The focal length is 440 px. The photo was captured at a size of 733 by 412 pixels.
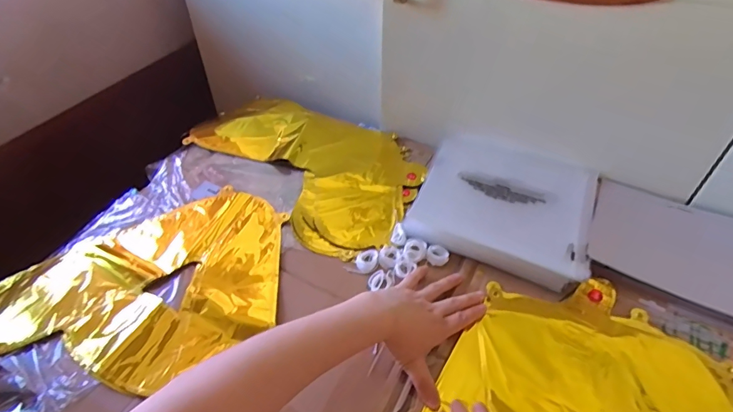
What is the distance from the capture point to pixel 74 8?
89.5 cm

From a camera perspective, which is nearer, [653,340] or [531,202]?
[653,340]

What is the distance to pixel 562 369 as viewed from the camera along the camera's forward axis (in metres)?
0.477

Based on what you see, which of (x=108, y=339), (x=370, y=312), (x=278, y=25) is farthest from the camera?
(x=278, y=25)

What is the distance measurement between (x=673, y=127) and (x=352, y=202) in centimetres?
45.3

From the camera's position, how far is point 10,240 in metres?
0.920

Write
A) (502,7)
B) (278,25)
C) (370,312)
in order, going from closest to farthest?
1. (370,312)
2. (502,7)
3. (278,25)

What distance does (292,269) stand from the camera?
1.839 ft

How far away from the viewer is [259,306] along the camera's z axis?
509 mm

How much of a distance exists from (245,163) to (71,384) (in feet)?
1.245

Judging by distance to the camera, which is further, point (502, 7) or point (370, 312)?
point (502, 7)

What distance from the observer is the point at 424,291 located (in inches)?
20.32

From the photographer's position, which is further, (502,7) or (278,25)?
(278,25)

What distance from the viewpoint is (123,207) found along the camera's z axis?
0.635 m

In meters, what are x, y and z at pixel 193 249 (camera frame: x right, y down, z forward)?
(-0.230, 0.058, 0.574)

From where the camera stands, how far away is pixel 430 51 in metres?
0.644

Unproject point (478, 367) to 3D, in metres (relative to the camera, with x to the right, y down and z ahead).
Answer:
(0.117, 0.170, 0.477)

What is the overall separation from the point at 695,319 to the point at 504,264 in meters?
0.210

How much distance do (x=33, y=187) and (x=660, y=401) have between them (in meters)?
1.085

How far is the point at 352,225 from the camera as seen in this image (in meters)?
0.603

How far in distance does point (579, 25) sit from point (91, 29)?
3.353ft

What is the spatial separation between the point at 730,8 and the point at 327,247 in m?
0.593

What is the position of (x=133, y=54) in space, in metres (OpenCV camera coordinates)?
(-0.648, -0.422, 1.181)
